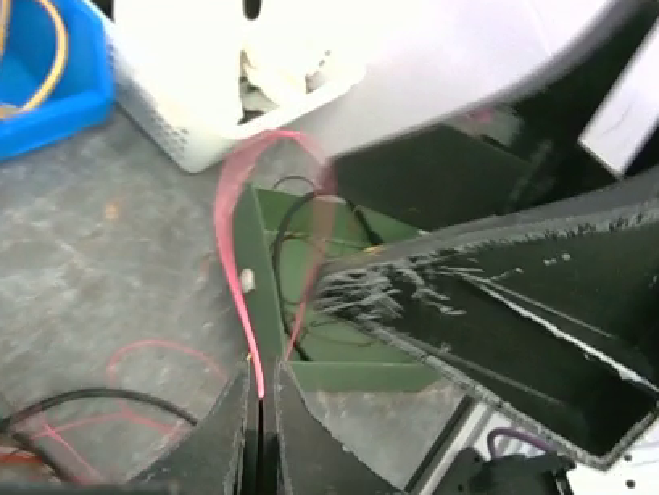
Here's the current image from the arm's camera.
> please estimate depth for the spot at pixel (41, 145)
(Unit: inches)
21.8
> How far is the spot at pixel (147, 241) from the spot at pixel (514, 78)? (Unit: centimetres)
39.3
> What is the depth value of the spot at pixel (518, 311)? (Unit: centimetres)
15.1
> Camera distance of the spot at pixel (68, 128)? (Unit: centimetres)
56.7
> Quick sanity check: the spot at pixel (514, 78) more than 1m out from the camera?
Nope.
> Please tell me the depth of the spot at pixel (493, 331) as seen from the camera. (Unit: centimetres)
15.4
